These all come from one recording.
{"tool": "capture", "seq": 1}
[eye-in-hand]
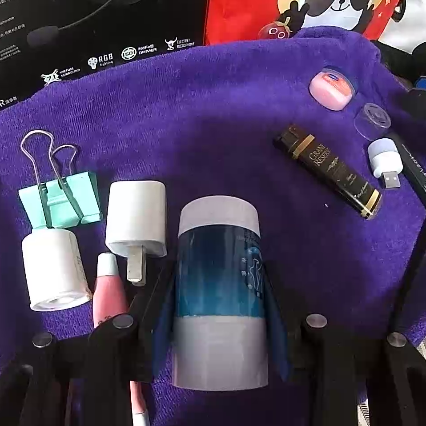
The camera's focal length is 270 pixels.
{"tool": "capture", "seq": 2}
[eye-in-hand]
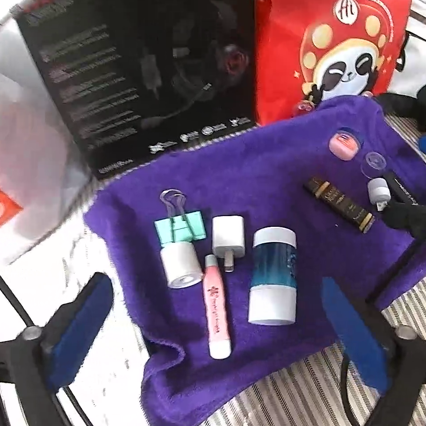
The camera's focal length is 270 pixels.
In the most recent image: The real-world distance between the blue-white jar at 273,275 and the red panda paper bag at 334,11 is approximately 10.6 in.
